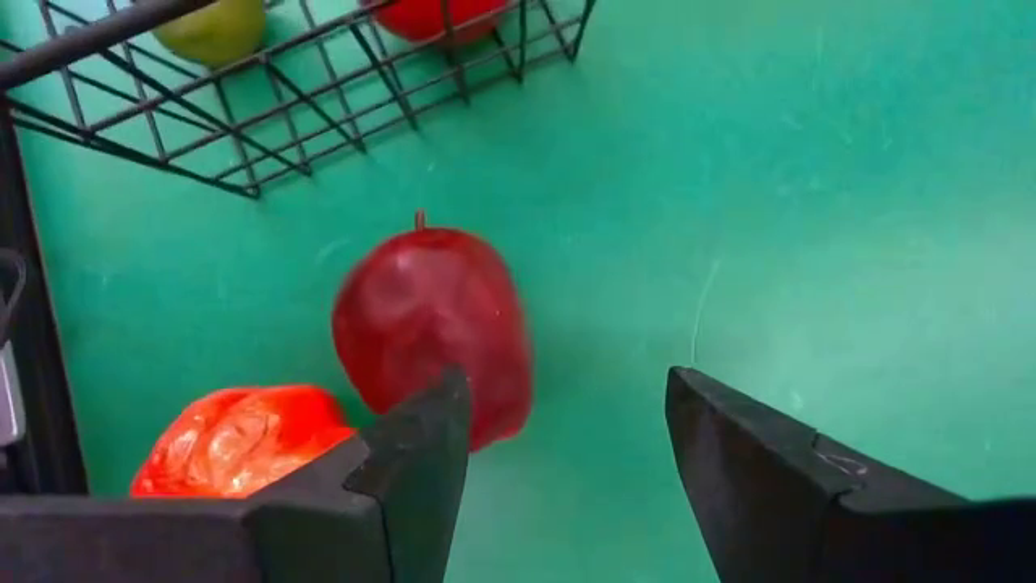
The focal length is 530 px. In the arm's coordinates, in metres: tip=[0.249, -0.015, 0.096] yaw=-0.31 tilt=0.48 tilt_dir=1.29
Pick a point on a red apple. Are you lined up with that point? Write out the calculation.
Red apple: pixel (433, 331)
Spot straight below the gripper: (552, 376)
Offset right in the picture ≈ -0.037 m
Offset up in the picture ≈ 0.014 m
Picture right, in the arm's axes = (cos(yaw), sin(yaw)) = (cos(-0.31), sin(-0.31)) = (0.952, -0.305)
Picture up, in the arm's axes = (-sin(yaw), cos(yaw)) = (0.305, 0.952)
Move = offset right · picture right + offset up · picture up = -0.037 · (0.952, -0.305) + 0.014 · (0.305, 0.952) = (-0.031, 0.025) m
Target = tip + move = (0.249, -0.015) + (-0.031, 0.025) = (0.218, 0.010) m
Distance to move = √((-0.031)² + 0.025²) = 0.040 m
Lined up (within 0.02 m)? 0.040 ≥ 0.02, so no
